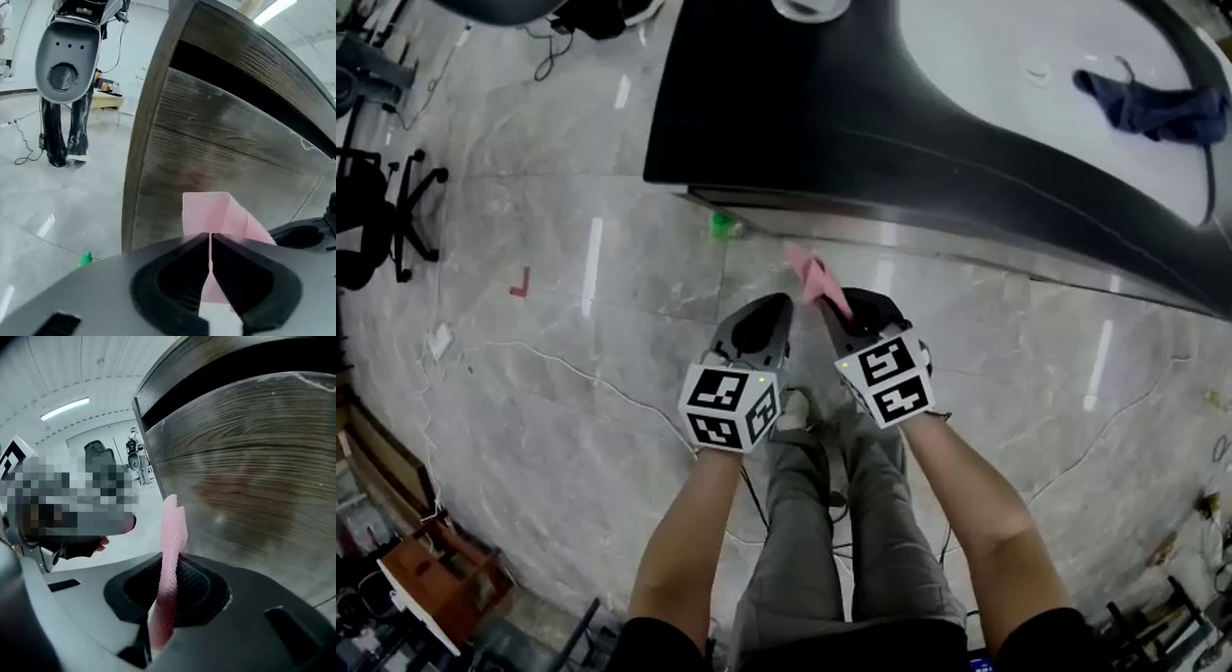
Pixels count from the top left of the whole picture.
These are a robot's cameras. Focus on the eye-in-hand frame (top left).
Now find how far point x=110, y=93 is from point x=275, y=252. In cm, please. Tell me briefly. The vector from point x=275, y=252 to point x=110, y=93 has a length of 232.1 cm.
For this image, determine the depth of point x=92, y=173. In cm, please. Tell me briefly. In camera coordinates, point x=92, y=173 has a depth of 104.8 cm.
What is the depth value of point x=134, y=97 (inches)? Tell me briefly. Along the camera's viewing axis, point x=134, y=97 is 124.0 in out.
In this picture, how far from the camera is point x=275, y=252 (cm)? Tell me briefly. The camera sees point x=275, y=252 at a depth of 5.2 cm.
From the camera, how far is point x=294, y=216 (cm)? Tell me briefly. The distance from the camera to point x=294, y=216 is 24.5 cm.
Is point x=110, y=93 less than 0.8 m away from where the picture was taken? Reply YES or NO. NO
